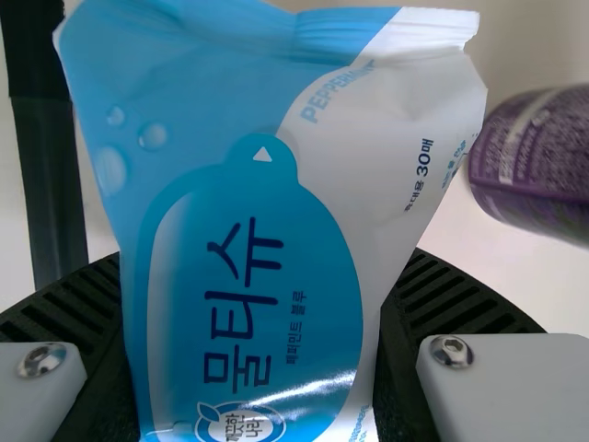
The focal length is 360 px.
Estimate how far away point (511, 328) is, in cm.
7.3
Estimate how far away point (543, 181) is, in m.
0.11
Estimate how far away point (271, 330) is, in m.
0.07
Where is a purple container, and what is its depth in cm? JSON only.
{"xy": [538, 161], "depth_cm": 11.4}
